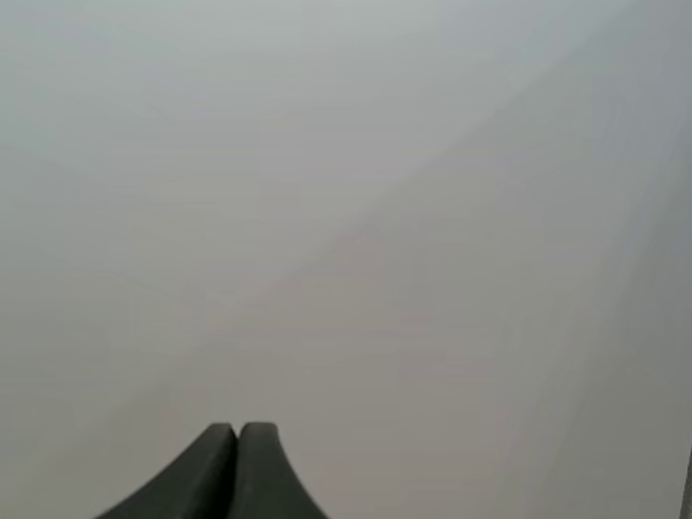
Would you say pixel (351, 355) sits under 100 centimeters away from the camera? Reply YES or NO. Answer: YES
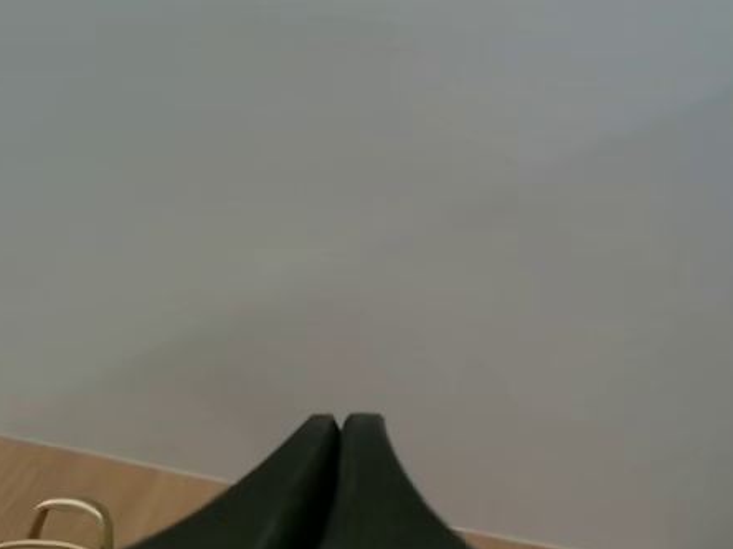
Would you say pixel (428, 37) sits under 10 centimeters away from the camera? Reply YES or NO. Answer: NO
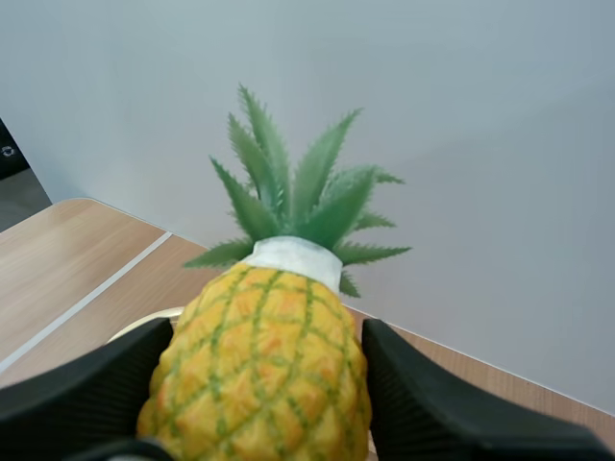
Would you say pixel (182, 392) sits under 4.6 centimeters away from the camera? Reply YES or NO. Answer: NO
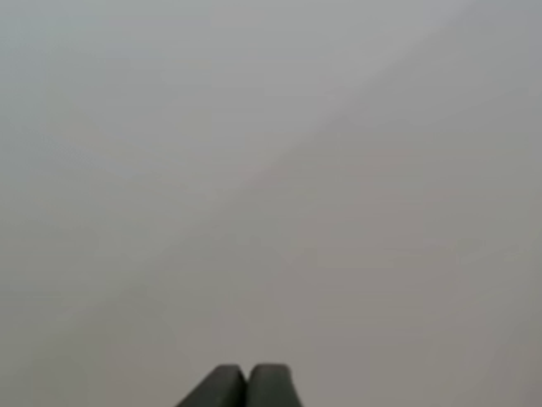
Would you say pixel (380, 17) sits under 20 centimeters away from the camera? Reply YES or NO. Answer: NO
